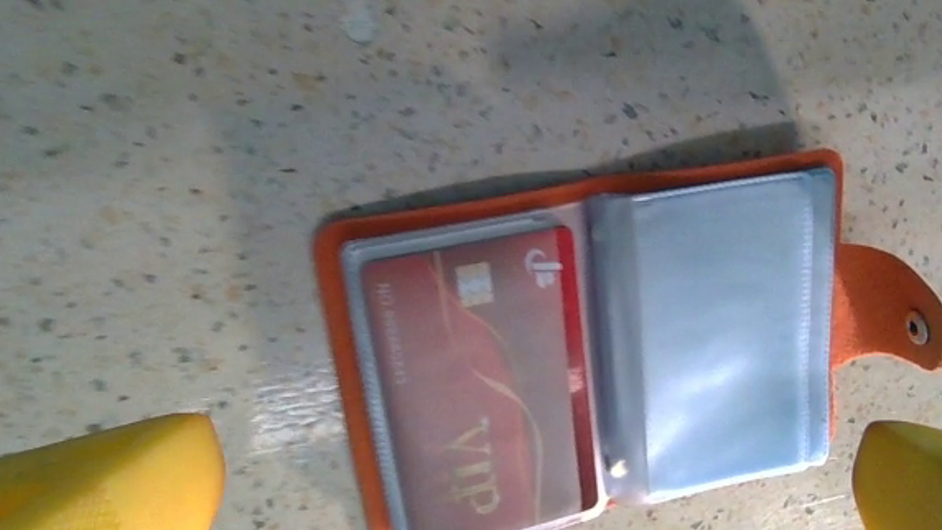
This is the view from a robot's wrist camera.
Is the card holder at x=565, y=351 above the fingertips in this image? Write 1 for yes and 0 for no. 1
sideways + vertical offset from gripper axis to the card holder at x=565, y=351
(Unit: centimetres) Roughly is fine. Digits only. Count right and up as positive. 1, -4
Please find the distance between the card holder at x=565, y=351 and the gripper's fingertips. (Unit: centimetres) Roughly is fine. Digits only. 8
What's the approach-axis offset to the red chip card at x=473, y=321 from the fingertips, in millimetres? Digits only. 66
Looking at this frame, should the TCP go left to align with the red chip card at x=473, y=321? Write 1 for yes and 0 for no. 1
